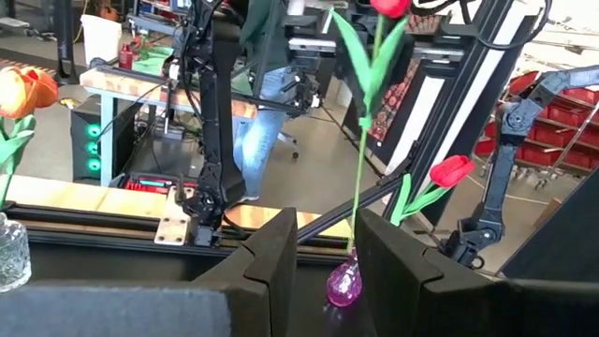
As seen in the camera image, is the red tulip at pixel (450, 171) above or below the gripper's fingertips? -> above
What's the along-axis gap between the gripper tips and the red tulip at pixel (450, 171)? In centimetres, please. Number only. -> 24.9
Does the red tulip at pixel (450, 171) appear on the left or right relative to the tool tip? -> right
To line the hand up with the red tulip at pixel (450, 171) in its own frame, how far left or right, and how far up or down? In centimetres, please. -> 17.0 right; 7.0 down
